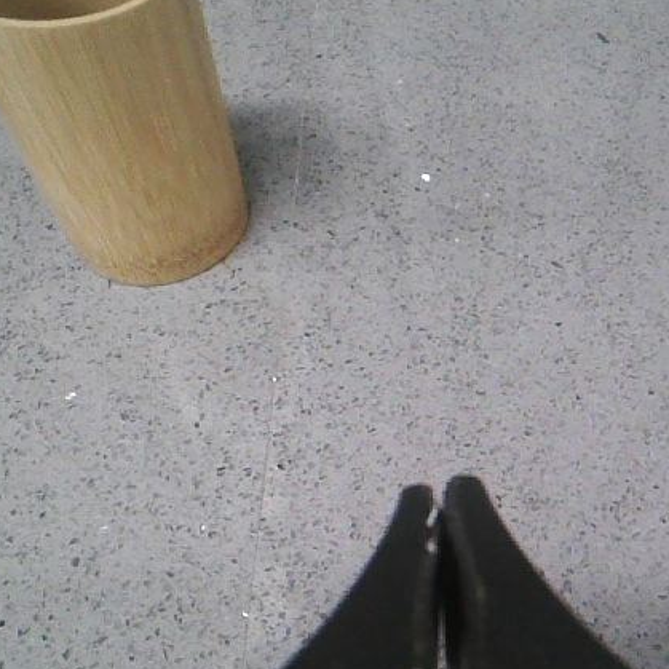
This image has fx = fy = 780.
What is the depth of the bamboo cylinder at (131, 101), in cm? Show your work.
Real size ≈ 7.2 cm
Edges: (11, 132), (219, 80)
Size in the image = √((219 - 11)² + (132 - 80)²) = 214 px
Depth = focal length · real size / size in the image = 780 · 7.2 / 214 = 26.2 cm
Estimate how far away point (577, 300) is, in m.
0.348
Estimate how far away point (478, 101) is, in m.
0.421
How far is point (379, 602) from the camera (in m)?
0.081
